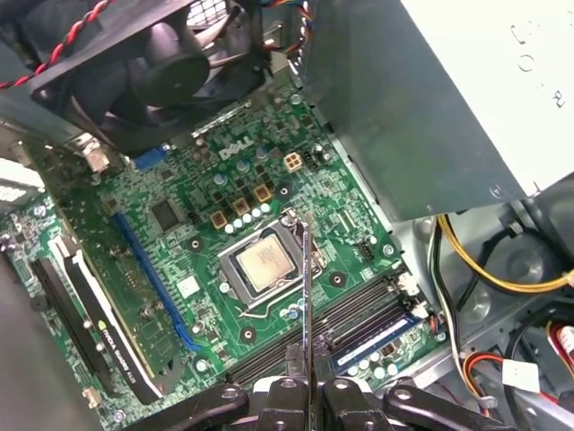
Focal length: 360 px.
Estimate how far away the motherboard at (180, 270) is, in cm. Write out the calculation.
Actual span ≈ 25.3 cm
Edge pixels: (33, 308), (380, 221)
Span in pixels = √((380 − 33)² + (308 − 221)²) = 358 px
Depth = focal length × actual span ÷ span in pixels = 360 × 25.3 ÷ 358 = 25.4 cm
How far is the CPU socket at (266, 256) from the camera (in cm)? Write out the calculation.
Actual span ≈ 4.8 cm
Edge pixels: (252, 233), (288, 290)
Span in pixels = √((288 − 252)² + (290 − 233)²) = 67 px
Depth = focal length × actual span ÷ span in pixels = 360 × 4.8 ÷ 67 = 25.8 cm
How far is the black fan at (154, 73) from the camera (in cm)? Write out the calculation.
Actual span ≈ 9.3 cm
Edge pixels: (70, 119), (259, 16)
Span in pixels = √((259 − 70)² + (119 − 16)²) = 215 px
Depth = focal length × actual span ÷ span in pixels = 360 × 9.3 ÷ 215 = 15.6 cm
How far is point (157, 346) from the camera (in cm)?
20.1
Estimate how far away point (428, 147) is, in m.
0.165
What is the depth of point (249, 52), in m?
0.187
